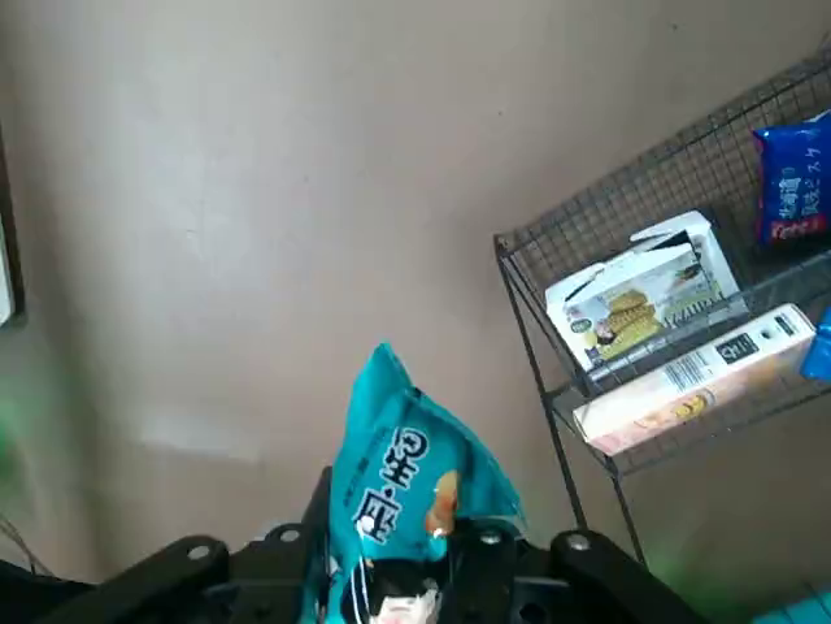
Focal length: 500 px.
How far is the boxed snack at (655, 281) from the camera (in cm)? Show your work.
True size: about 15.6 cm
Edge pixels: (564, 338), (717, 243)
Size in pixels = sqrt((717 - 564)^2 + (338 - 243)^2) = 180 px
Depth = focal length * true size / size in pixels = 500 * 15.6 / 180 = 43.3 cm
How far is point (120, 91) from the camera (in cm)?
49.2
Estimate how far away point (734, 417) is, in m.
0.546
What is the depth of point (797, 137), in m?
0.390
